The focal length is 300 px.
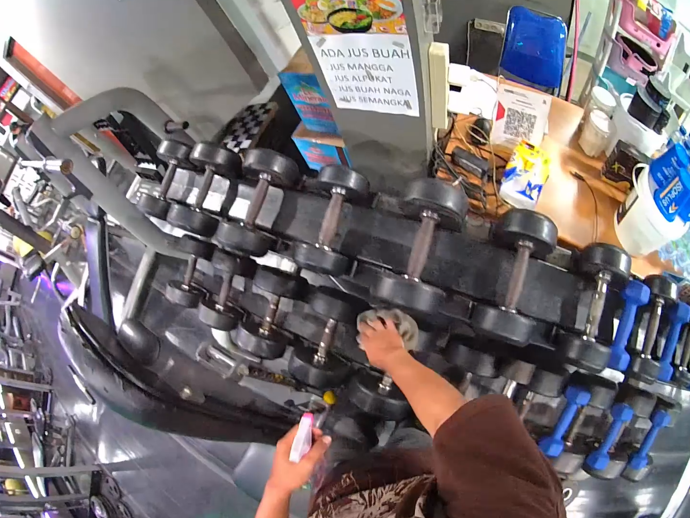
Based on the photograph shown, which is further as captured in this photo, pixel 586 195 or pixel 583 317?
pixel 586 195

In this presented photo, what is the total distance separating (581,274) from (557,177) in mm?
298

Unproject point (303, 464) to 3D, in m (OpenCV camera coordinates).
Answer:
(-0.059, 0.323, 0.383)

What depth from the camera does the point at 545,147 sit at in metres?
0.701

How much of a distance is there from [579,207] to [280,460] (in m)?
0.924

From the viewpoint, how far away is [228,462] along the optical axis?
4.496 feet

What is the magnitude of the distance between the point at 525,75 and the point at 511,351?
5.199 ft

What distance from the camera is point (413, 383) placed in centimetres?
48.6

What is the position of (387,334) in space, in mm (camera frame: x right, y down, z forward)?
(98, 173, 662)

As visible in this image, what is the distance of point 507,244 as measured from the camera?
576mm

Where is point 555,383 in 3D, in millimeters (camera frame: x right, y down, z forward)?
(559, 324, 587)

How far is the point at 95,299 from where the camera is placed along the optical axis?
1528 millimetres

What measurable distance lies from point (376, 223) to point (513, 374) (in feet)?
1.646

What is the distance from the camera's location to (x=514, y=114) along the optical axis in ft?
2.076

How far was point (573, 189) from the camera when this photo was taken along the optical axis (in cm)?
64.9

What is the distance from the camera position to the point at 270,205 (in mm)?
770

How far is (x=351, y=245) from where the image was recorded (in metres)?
0.698

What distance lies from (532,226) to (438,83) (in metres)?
0.387

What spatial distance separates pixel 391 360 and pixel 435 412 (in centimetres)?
20.4
